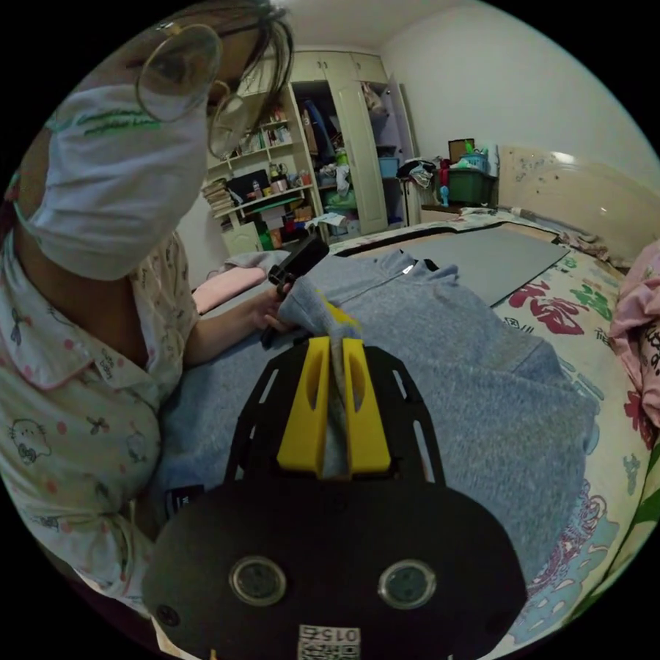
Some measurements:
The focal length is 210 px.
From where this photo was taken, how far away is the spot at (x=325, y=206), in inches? 131.6
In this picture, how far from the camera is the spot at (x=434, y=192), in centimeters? 239.3
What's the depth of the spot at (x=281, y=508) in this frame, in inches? 1.6
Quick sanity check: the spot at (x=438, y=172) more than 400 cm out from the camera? no
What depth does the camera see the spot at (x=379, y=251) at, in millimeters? 977
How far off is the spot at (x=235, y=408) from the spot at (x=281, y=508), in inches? 15.3
